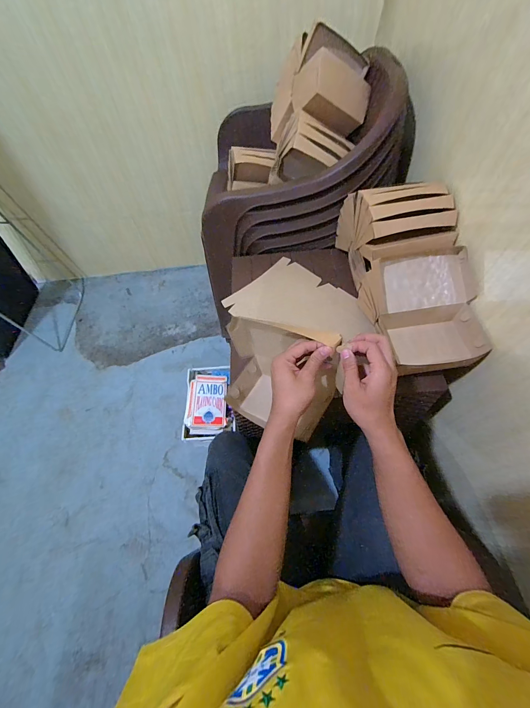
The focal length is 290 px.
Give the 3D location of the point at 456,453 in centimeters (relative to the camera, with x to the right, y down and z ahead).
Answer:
(43.9, 22.7, 65.9)

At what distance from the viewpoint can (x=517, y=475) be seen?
1.655 ft

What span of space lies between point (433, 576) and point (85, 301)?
1.87 metres

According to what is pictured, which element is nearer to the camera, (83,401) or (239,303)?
(239,303)

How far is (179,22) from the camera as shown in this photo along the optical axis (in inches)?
36.07

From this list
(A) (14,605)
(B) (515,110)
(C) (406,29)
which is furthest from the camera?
(A) (14,605)

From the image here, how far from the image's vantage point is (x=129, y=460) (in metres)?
1.18

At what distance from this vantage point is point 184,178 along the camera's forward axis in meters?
1.33

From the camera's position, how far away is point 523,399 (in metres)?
0.48

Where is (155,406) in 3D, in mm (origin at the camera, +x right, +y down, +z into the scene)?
(-483, 230, 1275)

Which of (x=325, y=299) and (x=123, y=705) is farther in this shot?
(x=325, y=299)

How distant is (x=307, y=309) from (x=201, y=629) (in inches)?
23.37

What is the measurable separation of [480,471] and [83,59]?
5.603 feet

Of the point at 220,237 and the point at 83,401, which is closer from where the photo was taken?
the point at 220,237

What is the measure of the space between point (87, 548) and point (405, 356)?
4.065ft

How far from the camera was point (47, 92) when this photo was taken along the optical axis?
1.07m

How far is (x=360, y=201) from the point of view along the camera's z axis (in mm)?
631

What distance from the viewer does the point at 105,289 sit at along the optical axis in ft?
5.51

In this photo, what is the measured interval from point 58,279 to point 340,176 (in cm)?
175.1

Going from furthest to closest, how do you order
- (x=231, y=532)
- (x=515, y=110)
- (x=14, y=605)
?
(x=14, y=605) → (x=515, y=110) → (x=231, y=532)

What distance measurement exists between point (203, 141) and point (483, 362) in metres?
1.26

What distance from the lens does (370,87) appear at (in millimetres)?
787

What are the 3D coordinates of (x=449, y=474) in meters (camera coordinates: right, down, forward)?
(0.447, 0.292, 0.697)
